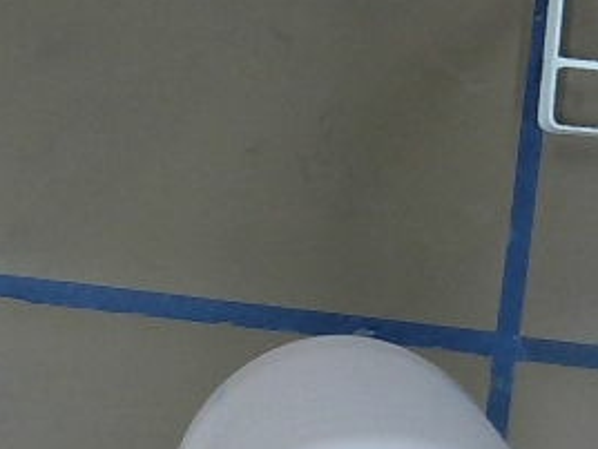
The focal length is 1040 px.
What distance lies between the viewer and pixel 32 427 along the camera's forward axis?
1.358 ft

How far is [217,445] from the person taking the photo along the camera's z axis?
0.520 feet

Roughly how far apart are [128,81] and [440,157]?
0.131 meters

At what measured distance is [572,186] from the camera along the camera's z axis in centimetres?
43.1

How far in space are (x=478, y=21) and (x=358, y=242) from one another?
104 millimetres

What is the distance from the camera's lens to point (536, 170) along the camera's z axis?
429 millimetres

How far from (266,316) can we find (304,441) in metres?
0.281

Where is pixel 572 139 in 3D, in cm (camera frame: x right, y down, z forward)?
(11.3, -3.5, 43.0)

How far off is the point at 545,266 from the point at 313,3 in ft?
0.473

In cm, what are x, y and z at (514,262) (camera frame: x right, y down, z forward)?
(8.9, 1.6, 42.9)

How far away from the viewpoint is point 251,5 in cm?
41.9

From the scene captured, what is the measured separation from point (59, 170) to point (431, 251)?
0.506ft

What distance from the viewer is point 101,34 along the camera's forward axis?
1.357 ft

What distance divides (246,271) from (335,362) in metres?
0.247

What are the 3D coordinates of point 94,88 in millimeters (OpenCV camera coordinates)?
(-82, -55, 414)

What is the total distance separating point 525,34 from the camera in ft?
1.404

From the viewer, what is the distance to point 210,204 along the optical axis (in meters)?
0.418

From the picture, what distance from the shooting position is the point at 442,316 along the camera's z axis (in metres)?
0.427
